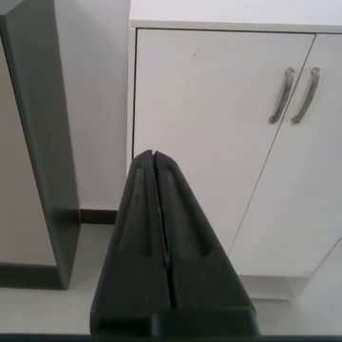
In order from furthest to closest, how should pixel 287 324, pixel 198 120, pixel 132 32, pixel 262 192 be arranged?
pixel 287 324 > pixel 262 192 > pixel 198 120 > pixel 132 32

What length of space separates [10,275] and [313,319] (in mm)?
877

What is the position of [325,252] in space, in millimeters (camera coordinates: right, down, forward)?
(365, 195, 807)

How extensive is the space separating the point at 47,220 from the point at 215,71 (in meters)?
0.459

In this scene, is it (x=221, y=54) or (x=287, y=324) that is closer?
(x=221, y=54)

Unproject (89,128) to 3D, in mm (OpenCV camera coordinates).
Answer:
(-225, -116, 842)

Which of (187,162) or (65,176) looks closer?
(187,162)

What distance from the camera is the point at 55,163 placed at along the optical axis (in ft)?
2.261

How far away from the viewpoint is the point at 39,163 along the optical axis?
1.842 feet

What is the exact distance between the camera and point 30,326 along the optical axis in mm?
806

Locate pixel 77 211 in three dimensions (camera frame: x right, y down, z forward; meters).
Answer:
(-0.306, 0.131, 0.988)

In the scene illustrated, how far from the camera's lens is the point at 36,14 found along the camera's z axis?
1.690 ft

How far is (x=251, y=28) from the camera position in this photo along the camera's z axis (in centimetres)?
43.3

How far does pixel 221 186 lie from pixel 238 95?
198 mm

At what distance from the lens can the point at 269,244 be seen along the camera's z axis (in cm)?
77.9

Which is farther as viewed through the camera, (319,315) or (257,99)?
(319,315)

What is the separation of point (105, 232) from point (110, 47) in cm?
61.2

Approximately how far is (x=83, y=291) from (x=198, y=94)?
2.275 feet

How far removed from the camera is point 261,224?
2.371ft

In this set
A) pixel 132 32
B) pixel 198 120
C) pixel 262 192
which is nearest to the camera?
pixel 132 32

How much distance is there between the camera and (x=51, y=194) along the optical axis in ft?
2.159

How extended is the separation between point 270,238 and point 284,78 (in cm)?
40.4

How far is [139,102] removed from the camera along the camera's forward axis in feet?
1.599
